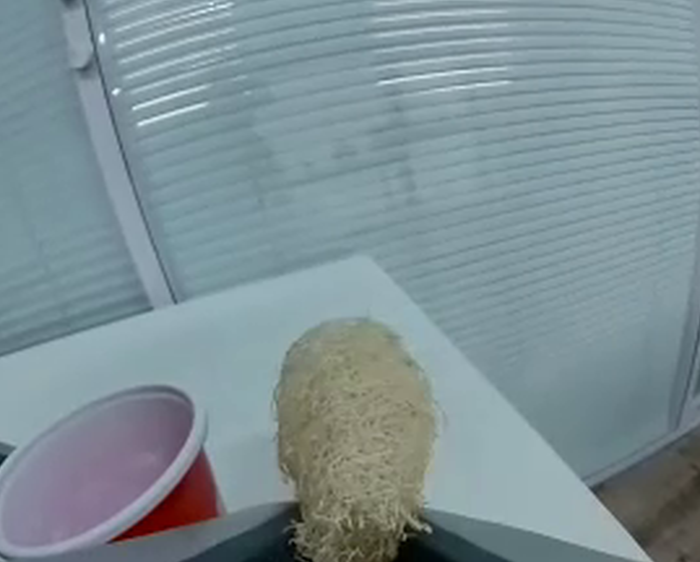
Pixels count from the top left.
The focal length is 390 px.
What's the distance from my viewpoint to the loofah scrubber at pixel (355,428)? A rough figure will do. About 4 inches.
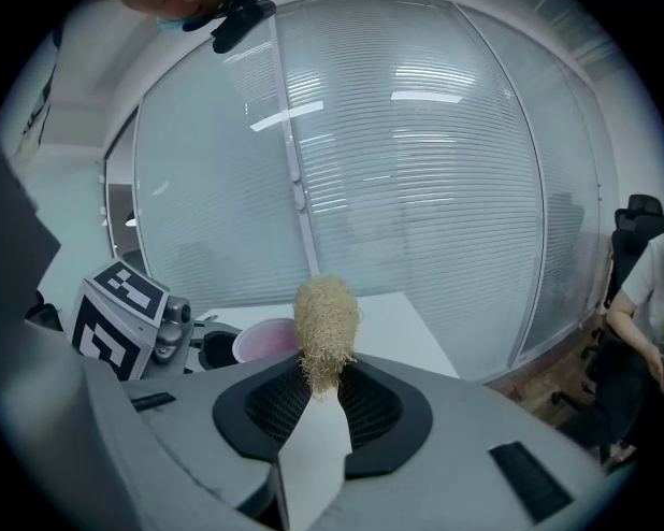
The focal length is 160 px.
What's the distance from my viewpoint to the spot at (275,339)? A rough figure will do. About 5 inches.
